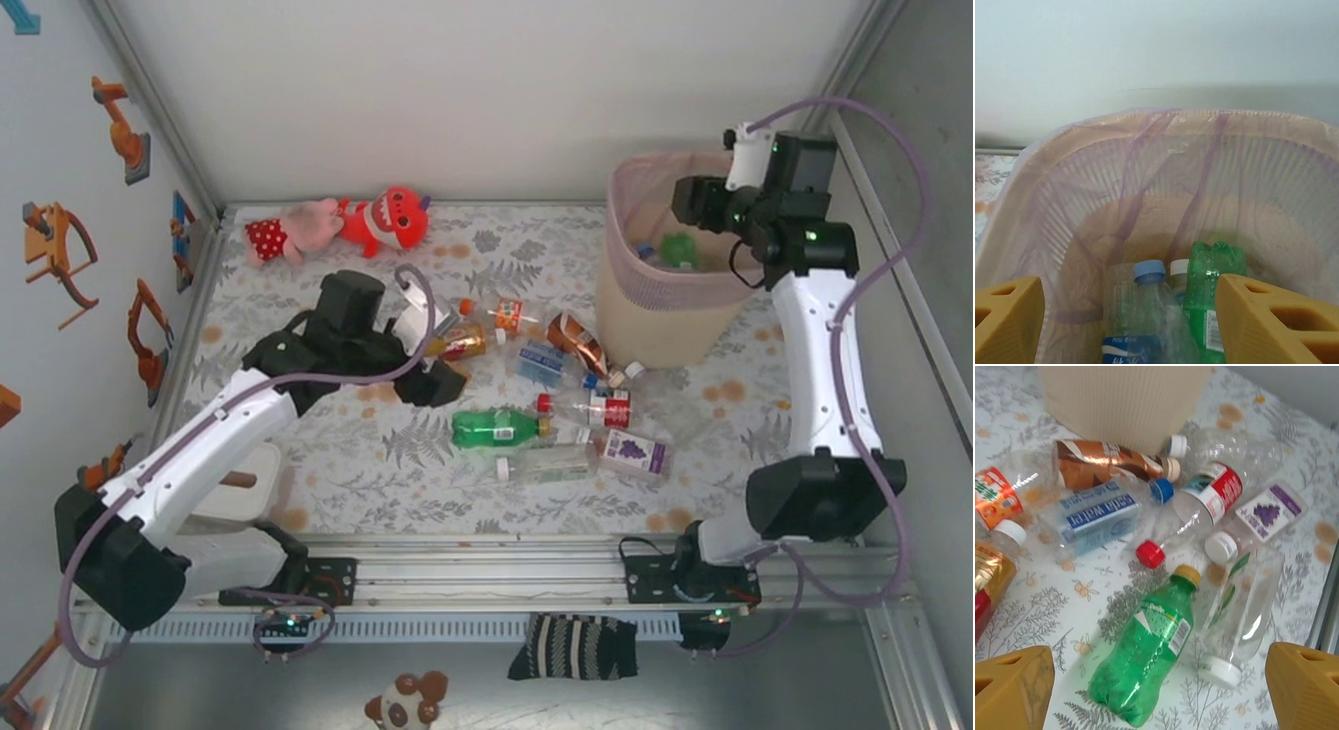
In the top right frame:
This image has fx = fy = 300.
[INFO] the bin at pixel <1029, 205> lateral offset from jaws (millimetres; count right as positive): -68
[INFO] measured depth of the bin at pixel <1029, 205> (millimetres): 204
